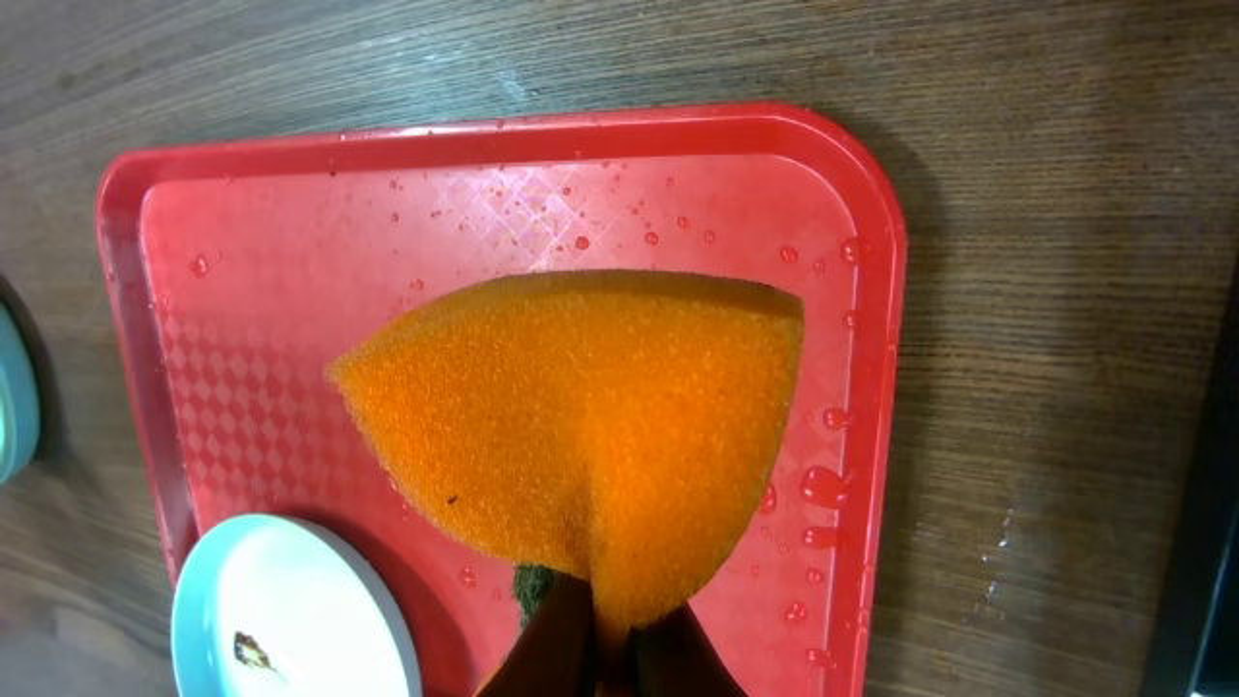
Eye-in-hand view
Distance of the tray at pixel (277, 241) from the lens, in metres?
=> 0.307 m
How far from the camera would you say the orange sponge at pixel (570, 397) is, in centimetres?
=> 7.6 cm
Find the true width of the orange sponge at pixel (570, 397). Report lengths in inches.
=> 1.9 in
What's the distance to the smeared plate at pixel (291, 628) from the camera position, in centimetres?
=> 36.7 cm
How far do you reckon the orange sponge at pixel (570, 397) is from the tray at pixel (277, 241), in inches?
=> 11.3 in
